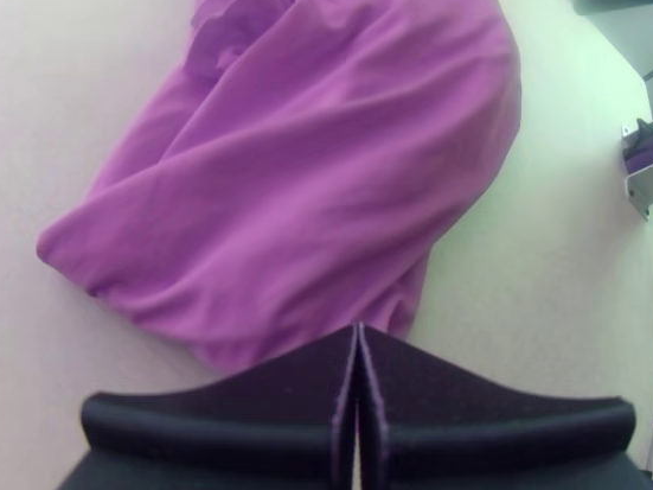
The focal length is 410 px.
Seen from the camera, the shirt at column 289, row 163 lies at a depth of 16.6 cm.
Of point column 465, row 227 and point column 61, row 469, the lower depth value goes to point column 61, row 469.
The additional distance from the camera to point column 241, row 78, beyond point column 315, row 245, is 2.7 cm.
As for point column 138, row 199 and point column 642, row 362, the farther away is point column 642, row 362.
The camera is separated from point column 595, row 147 by 34.0 cm.
